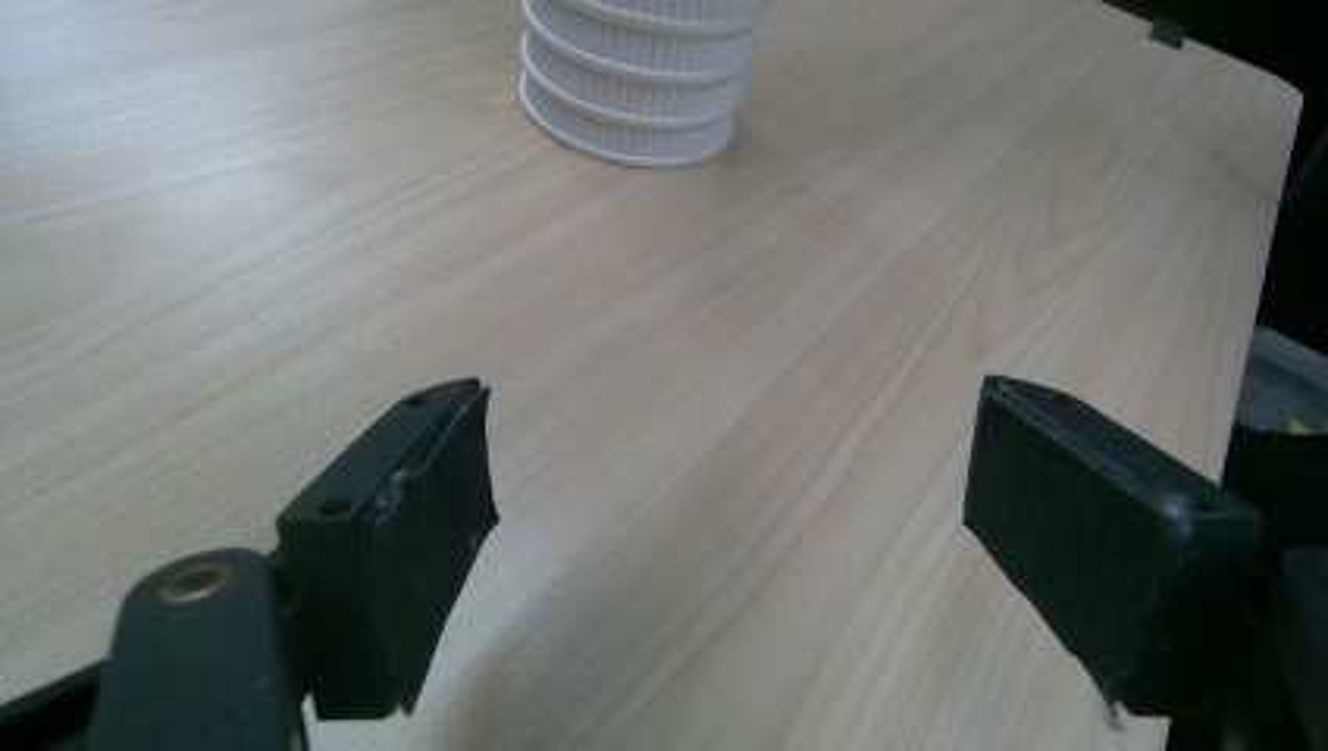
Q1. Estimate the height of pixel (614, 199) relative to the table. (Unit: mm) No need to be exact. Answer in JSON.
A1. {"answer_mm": 0}

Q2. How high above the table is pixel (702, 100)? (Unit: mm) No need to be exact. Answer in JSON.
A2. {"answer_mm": 24}

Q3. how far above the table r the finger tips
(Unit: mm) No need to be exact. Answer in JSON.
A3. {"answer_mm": 41}

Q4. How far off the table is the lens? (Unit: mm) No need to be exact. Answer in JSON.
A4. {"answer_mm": 127}

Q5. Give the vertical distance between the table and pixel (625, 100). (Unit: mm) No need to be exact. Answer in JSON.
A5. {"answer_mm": 22}

